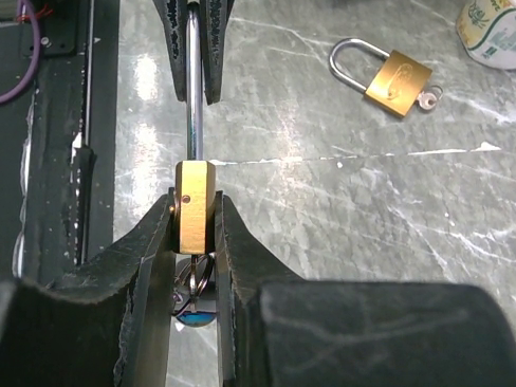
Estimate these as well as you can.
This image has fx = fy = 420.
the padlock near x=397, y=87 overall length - 11.0 centimeters
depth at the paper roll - 41.7 centimeters
